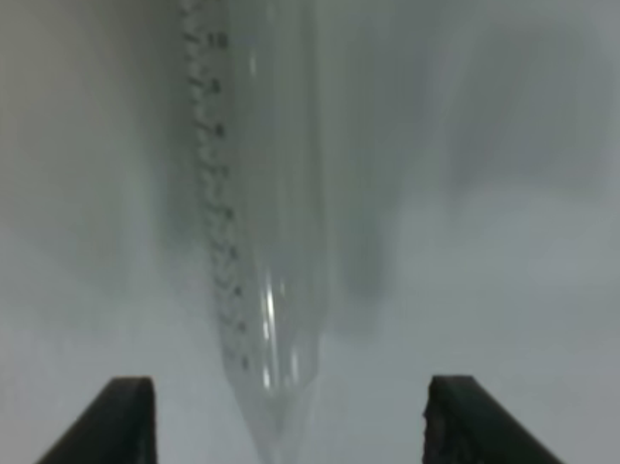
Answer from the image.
Vertical direction from the tool axis to the test tube located at (258, 190) in wrist view = Up
the test tube located at (258, 190) offset from the jaw tips along pointing direction = 1.4 inches
